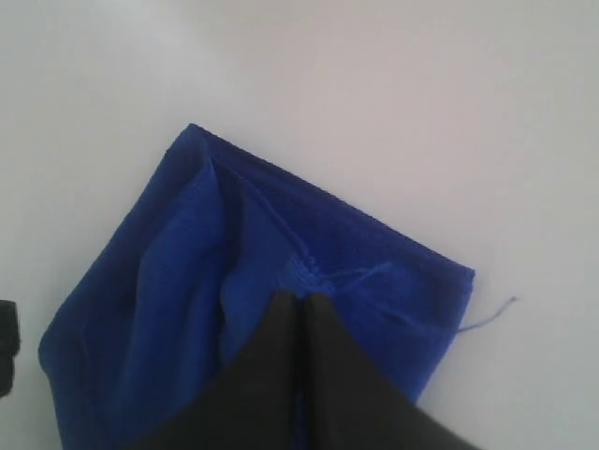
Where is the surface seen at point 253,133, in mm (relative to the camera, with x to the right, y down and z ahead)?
(-24, -37, 242)

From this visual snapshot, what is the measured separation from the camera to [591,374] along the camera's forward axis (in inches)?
6.62

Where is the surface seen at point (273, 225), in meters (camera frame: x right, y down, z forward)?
(-0.011, 0.009, 0.210)

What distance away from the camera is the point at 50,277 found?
265 millimetres

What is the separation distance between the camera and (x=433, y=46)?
8.62 inches

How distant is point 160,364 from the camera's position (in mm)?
207

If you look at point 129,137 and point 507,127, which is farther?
point 129,137

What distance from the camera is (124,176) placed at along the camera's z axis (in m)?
0.26

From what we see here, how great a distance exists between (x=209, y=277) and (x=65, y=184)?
125 millimetres

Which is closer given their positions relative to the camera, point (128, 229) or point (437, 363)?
point (437, 363)

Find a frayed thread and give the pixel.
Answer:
[490,319]

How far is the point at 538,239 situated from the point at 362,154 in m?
0.08

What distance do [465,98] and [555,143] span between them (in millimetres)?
41

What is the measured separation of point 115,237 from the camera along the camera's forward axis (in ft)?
0.77

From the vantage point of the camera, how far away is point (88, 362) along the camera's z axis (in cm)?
22.3

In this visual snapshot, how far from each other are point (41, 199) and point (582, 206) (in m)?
0.28

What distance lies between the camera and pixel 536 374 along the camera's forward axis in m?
0.17

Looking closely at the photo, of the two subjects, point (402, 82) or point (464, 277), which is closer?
point (464, 277)
